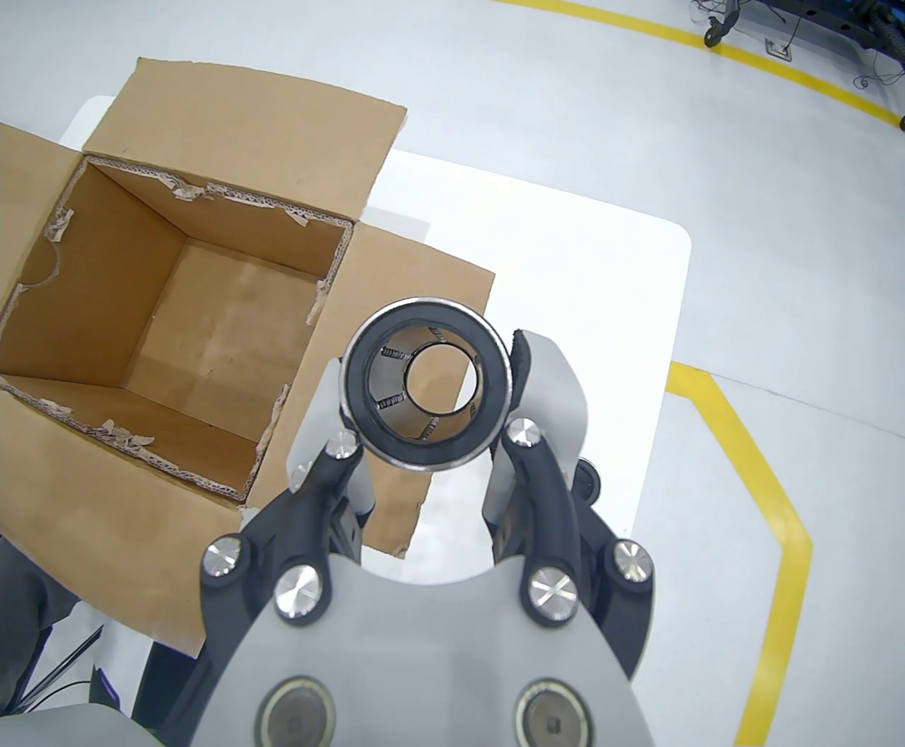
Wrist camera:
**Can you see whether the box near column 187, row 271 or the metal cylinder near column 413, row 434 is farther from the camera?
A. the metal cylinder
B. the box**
B.

